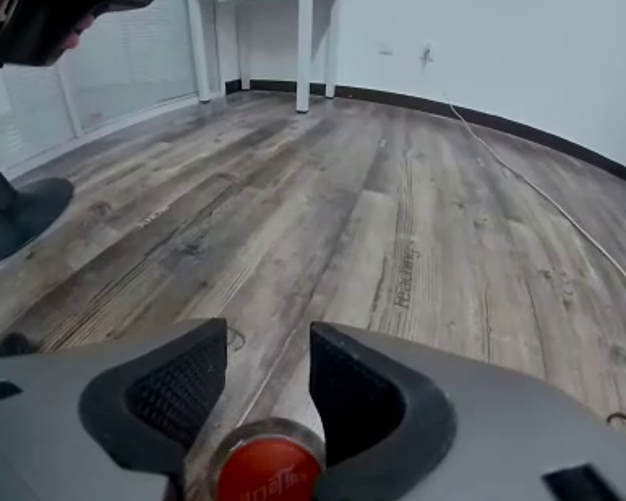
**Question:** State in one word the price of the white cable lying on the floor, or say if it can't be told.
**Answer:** unknown

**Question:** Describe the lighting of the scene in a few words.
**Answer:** fairly bright and even

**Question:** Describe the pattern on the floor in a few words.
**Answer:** wood grain planks

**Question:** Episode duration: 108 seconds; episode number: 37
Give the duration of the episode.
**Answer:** 108 seconds

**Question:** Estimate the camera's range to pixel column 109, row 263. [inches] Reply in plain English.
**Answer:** Looking through the camera, pixel column 109, row 263 is about 13.9 inches away.

